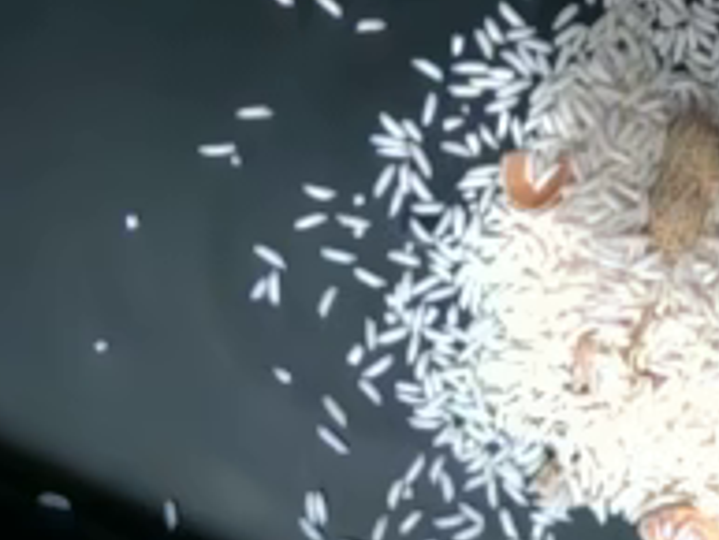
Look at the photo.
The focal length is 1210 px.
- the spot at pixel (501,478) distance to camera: 24.3 cm
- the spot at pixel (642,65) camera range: 23.0 cm
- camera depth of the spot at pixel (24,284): 25.8 cm
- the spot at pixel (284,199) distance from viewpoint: 24.6 cm
